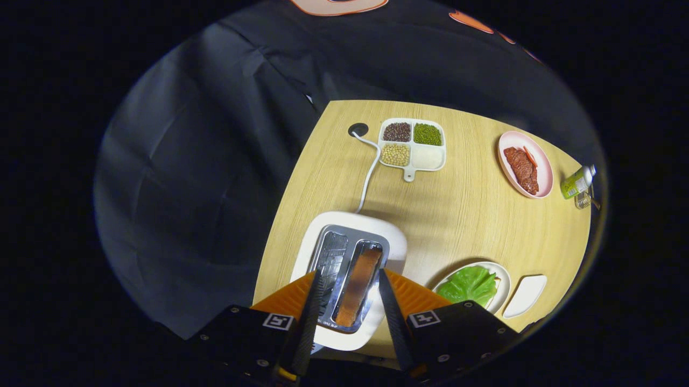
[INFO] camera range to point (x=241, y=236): 27 in
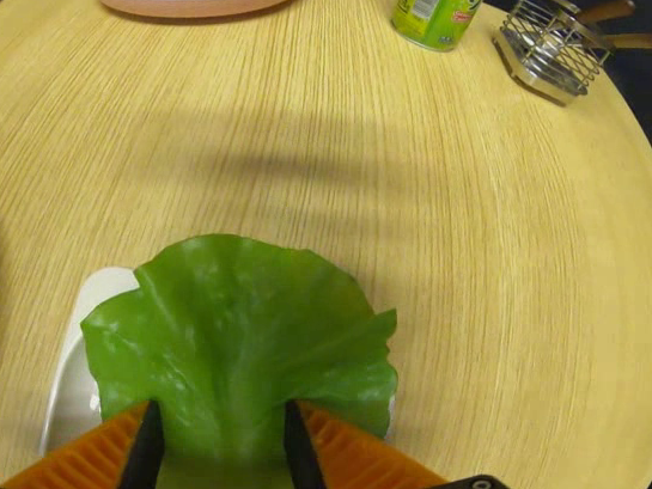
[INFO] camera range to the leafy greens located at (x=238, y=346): 5 in
